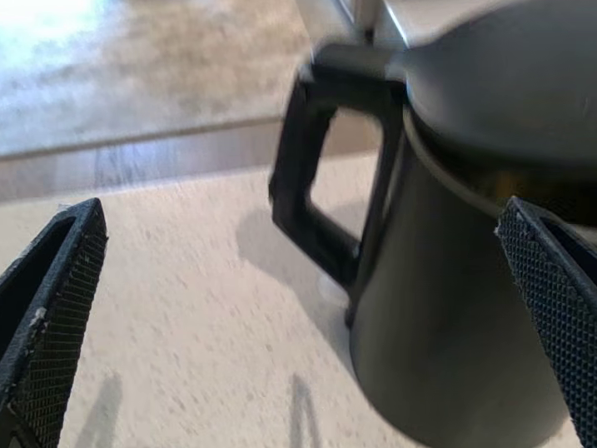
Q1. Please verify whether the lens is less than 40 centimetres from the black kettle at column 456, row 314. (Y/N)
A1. Y.

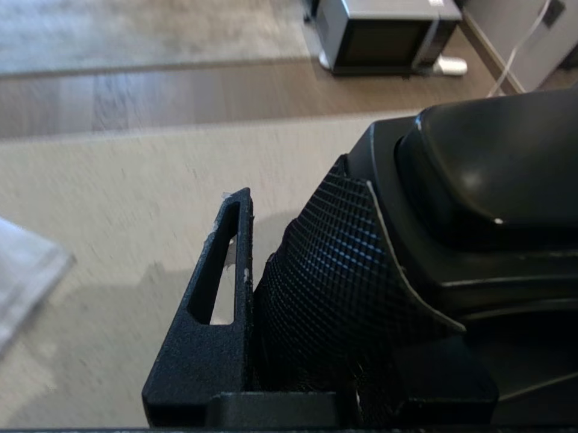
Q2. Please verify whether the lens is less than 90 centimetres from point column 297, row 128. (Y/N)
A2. Y.

